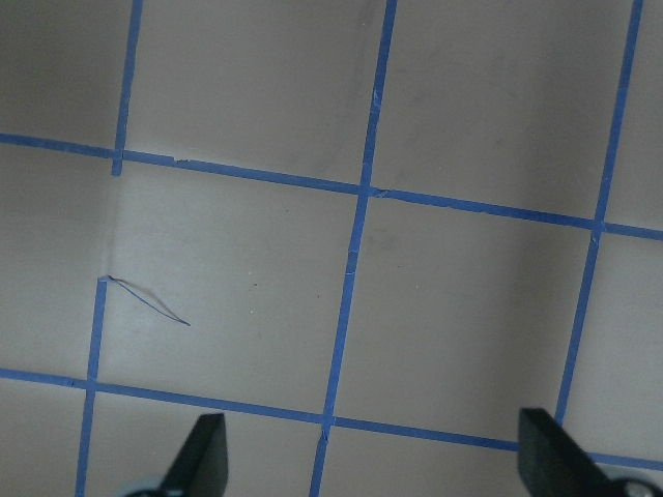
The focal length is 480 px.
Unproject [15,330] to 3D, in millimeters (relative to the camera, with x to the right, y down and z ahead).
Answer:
(-327, 84, 492)

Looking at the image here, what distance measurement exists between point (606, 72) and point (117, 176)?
1.617ft

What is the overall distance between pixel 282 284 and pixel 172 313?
116 mm

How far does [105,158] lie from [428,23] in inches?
13.52

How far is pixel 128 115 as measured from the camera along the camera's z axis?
1.552ft

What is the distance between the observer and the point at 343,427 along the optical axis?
1.646ft

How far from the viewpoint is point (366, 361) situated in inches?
19.50

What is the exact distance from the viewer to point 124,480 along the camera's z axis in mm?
506

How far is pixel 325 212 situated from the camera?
1.581ft

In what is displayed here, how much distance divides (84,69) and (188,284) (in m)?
0.233

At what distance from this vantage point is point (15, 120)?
18.64 inches

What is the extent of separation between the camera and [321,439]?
1.648 ft

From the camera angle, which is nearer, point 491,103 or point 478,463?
point 491,103

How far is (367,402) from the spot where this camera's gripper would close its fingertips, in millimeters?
355

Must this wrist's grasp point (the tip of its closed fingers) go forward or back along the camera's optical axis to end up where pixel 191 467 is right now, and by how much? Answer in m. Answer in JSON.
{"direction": "back", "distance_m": 0.046}

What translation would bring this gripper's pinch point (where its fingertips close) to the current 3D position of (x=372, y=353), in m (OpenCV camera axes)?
(0.028, 0.050, 0.334)

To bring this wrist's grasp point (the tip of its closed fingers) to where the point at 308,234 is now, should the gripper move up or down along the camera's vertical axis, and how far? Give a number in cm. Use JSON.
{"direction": "up", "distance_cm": 7.2}

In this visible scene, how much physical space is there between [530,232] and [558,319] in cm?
9.5

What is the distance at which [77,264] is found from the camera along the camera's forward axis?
0.486 meters

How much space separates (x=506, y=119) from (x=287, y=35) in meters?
0.229

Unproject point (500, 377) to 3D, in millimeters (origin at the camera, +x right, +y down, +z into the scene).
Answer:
(172, 133, 497)

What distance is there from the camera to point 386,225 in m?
0.483

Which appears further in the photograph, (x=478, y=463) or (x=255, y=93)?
(x=478, y=463)

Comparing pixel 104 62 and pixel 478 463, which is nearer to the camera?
pixel 104 62

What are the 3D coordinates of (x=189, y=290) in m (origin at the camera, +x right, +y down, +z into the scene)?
(-0.147, 0.042, 0.488)
